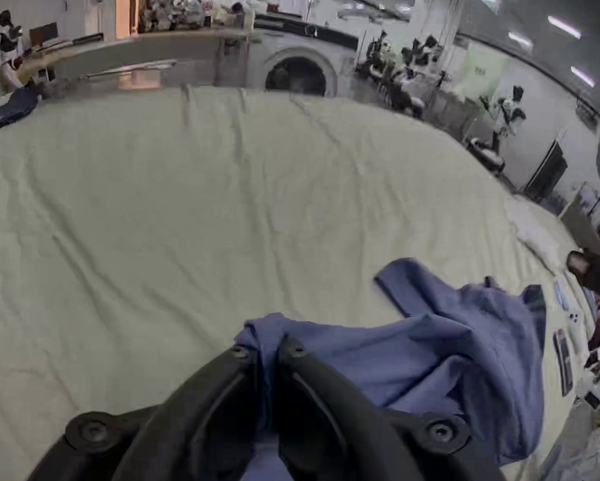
Of the spot at (x=206, y=47) and the spot at (x=146, y=265), the camera is farther from the spot at (x=206, y=47).
The z-distance from the camera to the spot at (x=172, y=257) is 21.3 cm.
In this image, the depth of the spot at (x=326, y=393) is roughly 7.2 cm.
From the viewpoint of this photo, the spot at (x=279, y=106) is 55.1 cm away.
The segment joining the spot at (x=172, y=257) and the spot at (x=131, y=206) has a length of 9.6 cm.
The segment joining the spot at (x=146, y=265) and the spot at (x=279, y=106) has a length of 52.7 cm.
